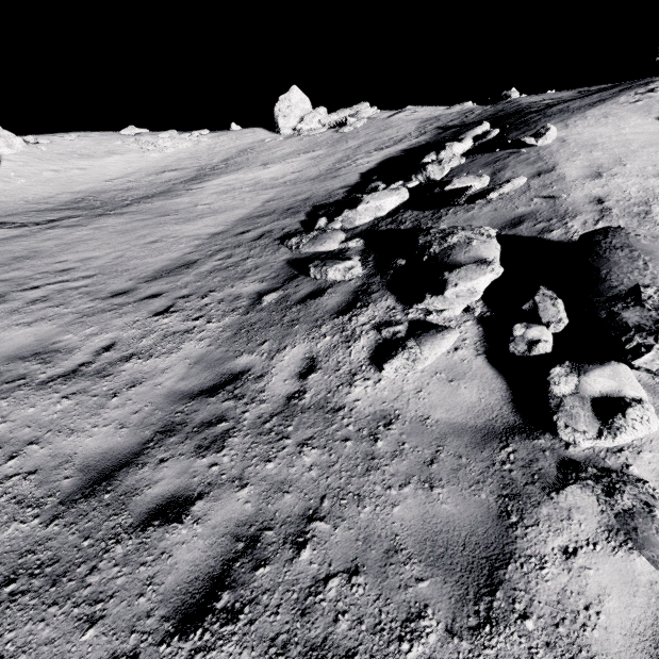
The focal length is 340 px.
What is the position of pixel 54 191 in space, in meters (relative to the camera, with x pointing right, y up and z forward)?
(-17.59, 8.86, 22.05)

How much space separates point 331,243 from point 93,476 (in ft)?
20.8

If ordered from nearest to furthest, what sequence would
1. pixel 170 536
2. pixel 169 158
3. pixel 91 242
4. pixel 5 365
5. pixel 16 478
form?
pixel 170 536, pixel 16 478, pixel 5 365, pixel 91 242, pixel 169 158

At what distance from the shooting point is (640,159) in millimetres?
7402

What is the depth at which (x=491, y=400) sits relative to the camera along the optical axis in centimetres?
391

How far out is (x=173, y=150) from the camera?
95.8 feet

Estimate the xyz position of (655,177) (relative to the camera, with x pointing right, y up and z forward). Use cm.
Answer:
(633, 296, 663)

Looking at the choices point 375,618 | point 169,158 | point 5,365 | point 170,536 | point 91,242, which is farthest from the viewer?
point 169,158

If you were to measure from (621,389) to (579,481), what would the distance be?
1.07 m

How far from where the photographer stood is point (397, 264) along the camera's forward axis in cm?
633

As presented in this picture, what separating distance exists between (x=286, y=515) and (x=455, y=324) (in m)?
3.29

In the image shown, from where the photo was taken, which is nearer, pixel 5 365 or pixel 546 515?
pixel 546 515

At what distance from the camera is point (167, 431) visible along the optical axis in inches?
178

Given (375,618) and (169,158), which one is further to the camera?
(169,158)

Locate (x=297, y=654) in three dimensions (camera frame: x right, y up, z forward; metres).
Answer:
(-0.22, -2.27, 2.35)

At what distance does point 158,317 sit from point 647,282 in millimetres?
7818

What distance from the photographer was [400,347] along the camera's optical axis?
4.61 meters

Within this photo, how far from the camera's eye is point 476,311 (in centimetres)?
476

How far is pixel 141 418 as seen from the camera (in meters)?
4.84

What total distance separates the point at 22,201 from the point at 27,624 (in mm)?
25250

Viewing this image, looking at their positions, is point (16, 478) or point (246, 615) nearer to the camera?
point (246, 615)

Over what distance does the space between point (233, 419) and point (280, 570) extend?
2042 mm

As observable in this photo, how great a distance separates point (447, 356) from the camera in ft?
14.7
